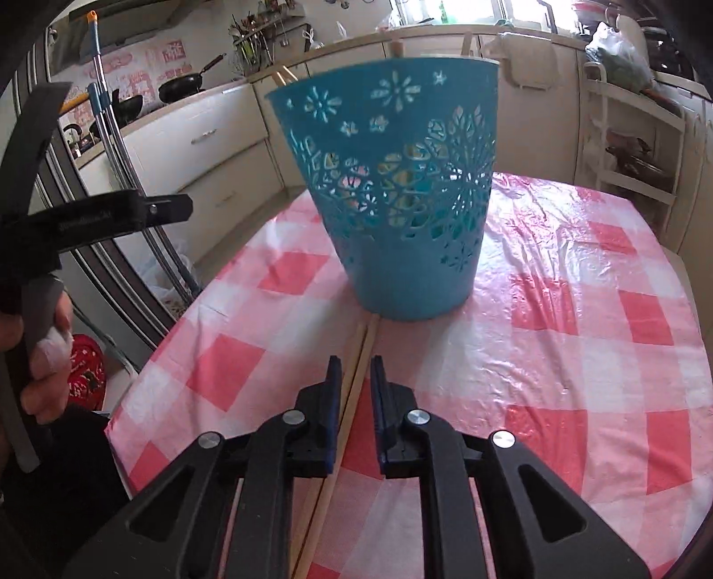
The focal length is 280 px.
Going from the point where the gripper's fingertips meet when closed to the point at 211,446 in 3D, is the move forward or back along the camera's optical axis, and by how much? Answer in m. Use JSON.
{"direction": "back", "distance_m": 0.068}

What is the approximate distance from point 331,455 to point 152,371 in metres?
0.222

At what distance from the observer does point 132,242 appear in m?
0.763

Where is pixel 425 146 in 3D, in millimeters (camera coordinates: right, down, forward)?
(29, -63, 99)

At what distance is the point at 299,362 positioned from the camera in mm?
182

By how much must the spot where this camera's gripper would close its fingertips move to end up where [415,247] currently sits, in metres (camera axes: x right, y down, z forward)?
(0.030, -0.063, 0.012)

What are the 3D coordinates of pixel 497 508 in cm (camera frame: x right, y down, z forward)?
(3.5, 5.3, 4.7)

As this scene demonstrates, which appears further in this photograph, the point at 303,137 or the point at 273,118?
the point at 273,118

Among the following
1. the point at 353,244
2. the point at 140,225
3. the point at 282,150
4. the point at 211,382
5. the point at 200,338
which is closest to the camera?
the point at 140,225

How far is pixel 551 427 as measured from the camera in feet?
0.363

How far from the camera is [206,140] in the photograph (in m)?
0.920

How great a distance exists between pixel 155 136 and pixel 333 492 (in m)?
1.201

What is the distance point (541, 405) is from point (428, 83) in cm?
16.9

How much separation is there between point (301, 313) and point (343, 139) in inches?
5.65

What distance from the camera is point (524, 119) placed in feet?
2.284

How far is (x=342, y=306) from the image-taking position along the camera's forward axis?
8.36 inches

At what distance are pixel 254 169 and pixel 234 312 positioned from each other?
51.17 inches

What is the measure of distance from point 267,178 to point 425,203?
4.828ft

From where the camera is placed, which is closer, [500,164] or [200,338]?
[200,338]

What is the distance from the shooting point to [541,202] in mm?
262

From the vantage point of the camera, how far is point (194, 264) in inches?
42.77

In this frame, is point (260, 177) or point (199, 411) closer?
point (199, 411)

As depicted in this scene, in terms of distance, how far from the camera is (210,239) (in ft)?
3.726

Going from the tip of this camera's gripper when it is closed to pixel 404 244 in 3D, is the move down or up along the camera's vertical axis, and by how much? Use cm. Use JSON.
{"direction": "up", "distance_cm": 6.5}

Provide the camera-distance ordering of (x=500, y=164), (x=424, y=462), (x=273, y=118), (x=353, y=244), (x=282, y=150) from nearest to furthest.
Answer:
(x=424, y=462)
(x=353, y=244)
(x=500, y=164)
(x=273, y=118)
(x=282, y=150)

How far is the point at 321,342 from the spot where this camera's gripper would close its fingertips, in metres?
0.067

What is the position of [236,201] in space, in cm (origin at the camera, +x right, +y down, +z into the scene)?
(-59.7, -48.3, 122.1)
